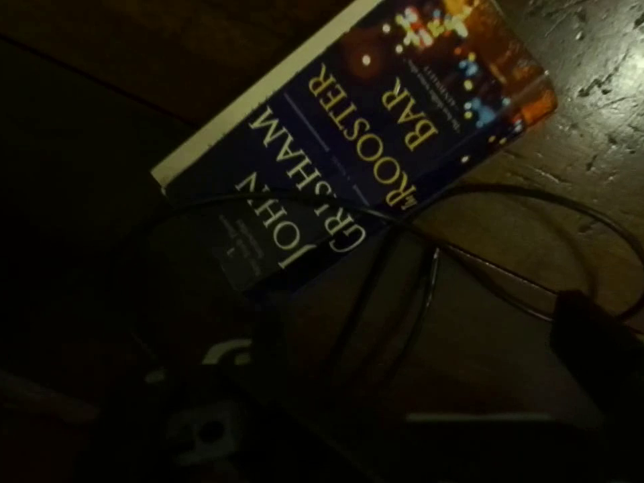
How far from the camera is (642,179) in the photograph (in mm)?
284

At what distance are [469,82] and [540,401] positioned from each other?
227 mm

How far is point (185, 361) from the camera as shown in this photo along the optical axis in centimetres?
34.0

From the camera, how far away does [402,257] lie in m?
0.308

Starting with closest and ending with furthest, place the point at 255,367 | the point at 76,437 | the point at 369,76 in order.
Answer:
1. the point at 255,367
2. the point at 369,76
3. the point at 76,437

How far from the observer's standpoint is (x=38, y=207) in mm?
309

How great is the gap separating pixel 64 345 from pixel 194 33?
0.738 ft

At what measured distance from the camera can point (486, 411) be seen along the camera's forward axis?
0.342 metres

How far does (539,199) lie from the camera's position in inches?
11.43

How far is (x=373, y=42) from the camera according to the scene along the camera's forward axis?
241 mm

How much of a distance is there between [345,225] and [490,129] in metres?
0.085

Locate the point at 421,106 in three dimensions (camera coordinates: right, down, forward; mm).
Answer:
(50, -67, 244)

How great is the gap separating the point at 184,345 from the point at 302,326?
0.082m

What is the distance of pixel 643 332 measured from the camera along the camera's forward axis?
31.5 centimetres

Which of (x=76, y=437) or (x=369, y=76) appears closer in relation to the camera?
(x=369, y=76)

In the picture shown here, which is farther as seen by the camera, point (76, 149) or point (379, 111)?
point (76, 149)

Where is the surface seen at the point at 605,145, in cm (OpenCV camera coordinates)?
(16.2, -5.5, 27.9)

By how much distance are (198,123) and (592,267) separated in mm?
255

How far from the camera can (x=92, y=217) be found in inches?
12.18

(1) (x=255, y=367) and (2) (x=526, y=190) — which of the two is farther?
(2) (x=526, y=190)

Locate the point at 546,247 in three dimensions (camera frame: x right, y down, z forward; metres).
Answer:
(0.138, 0.004, 0.300)

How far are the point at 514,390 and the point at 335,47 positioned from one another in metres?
0.252

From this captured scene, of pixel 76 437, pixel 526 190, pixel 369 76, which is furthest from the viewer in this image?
pixel 76 437
